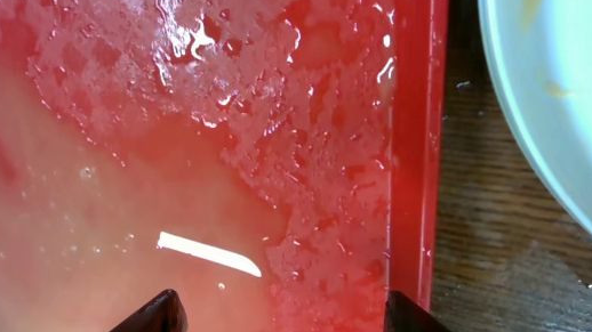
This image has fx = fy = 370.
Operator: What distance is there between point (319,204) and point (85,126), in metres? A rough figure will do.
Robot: 0.11 m
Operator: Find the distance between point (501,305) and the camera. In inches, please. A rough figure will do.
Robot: 5 in
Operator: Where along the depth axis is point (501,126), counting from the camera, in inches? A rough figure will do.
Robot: 4 in
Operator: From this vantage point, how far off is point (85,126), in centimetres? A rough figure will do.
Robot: 16 cm
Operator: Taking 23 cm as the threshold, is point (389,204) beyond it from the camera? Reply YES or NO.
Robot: NO
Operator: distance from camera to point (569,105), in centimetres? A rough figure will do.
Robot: 10 cm
